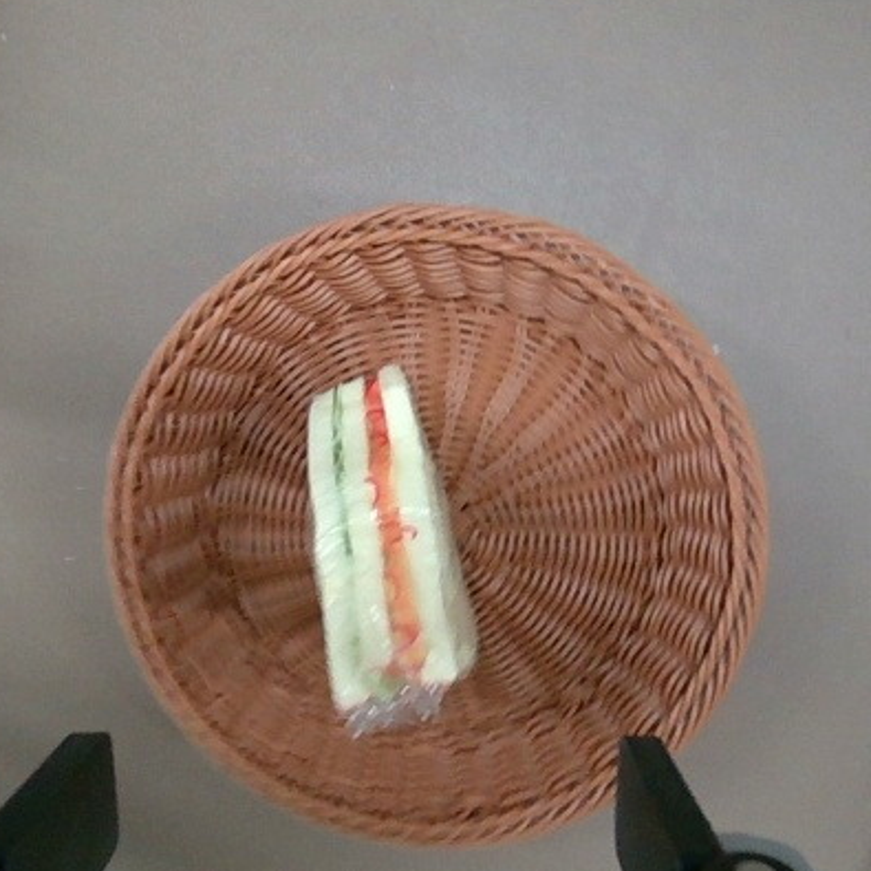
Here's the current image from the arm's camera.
The alignment correction needed for the round reddish-brown basket near (585, 420) in the gripper's own frame is 83 millimeters right and 38 millimeters up.
The range from the camera to the round reddish-brown basket near (585, 420) is 399 millimeters.
